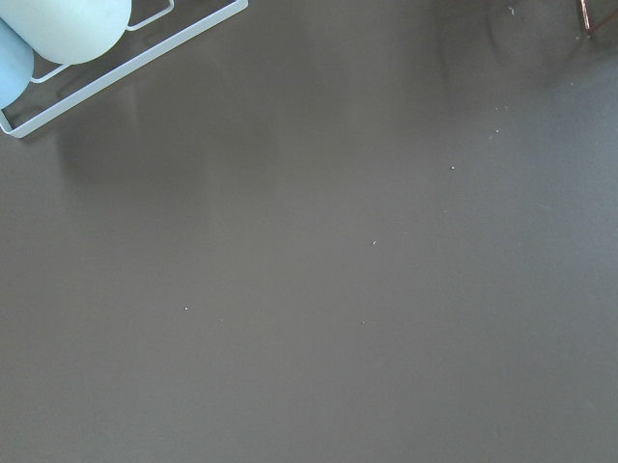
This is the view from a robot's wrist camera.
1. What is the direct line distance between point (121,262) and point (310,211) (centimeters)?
Around 15.9 centimeters
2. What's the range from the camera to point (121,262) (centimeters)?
Around 36.3 centimeters
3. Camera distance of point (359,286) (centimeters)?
Around 36.5 centimeters
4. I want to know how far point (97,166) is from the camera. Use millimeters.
Around 368 millimeters
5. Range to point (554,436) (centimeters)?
Around 36.0 centimeters
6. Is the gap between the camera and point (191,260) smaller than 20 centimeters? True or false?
False
